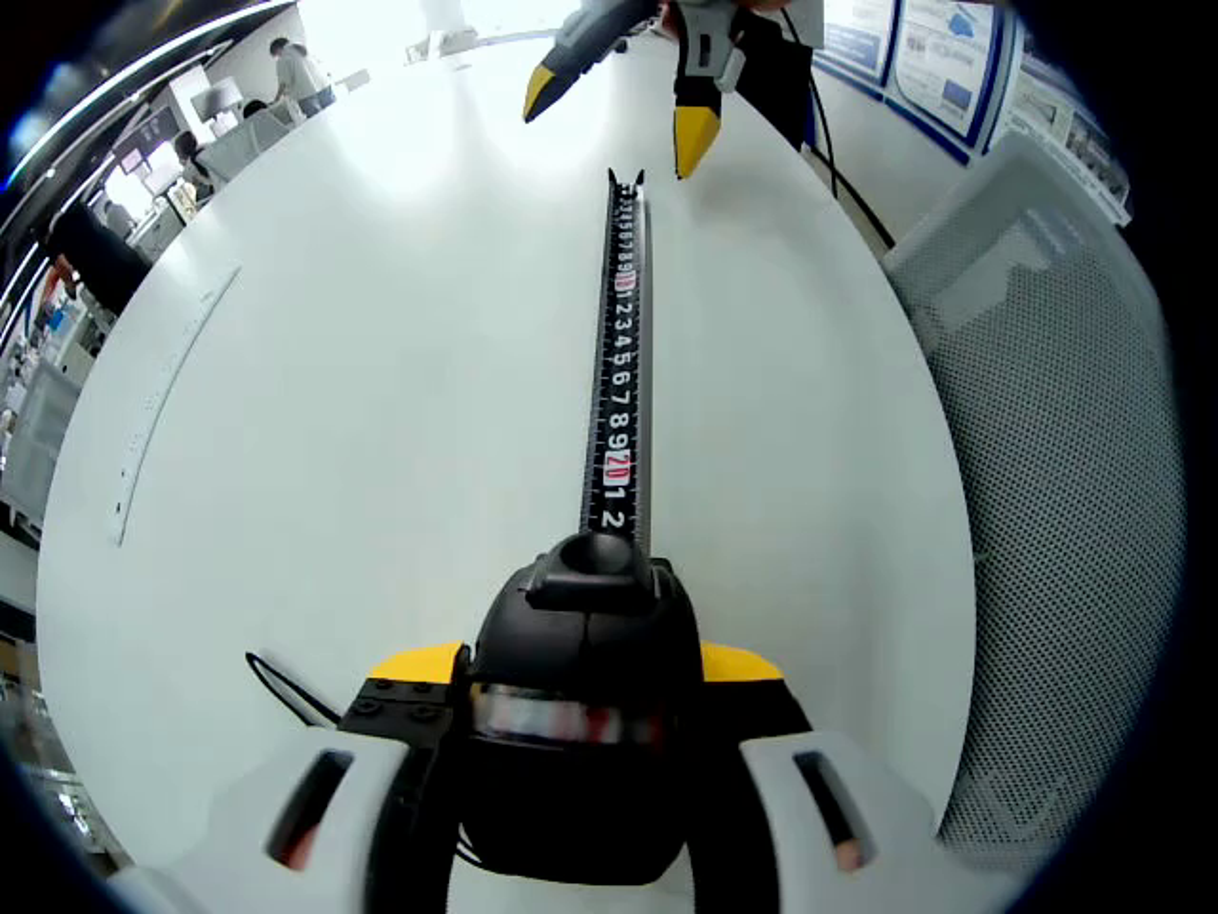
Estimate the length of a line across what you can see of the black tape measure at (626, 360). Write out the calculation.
Actual size ≈ 2.3 cm
Opposite edges: (597, 360), (650, 361)
Size in the image = √((650 − 597)² + (361 − 360)²) = 53 px
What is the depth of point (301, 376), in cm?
18.3
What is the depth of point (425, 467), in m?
0.16
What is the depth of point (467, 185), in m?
0.26
